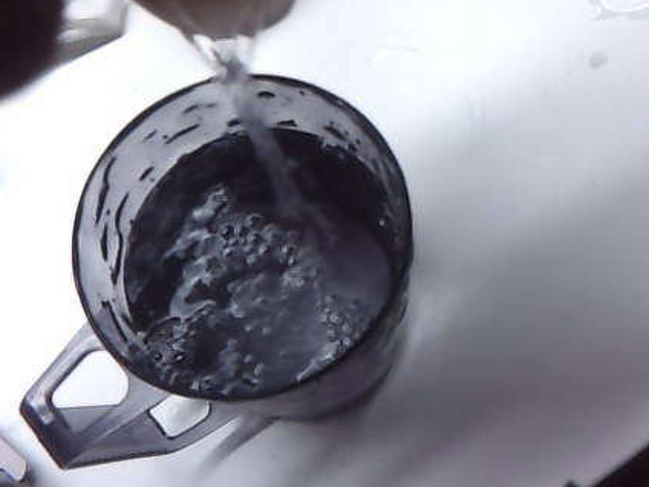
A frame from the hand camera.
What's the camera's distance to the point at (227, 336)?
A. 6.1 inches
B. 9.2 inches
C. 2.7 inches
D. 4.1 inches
B.
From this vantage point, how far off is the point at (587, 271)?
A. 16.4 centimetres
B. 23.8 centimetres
B.
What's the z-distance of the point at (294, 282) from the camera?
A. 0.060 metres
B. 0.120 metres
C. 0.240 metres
C.
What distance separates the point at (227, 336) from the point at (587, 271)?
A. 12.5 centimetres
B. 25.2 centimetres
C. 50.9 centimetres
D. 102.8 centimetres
A.
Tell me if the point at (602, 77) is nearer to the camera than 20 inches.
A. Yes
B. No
A.
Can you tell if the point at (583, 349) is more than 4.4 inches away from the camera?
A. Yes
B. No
A.
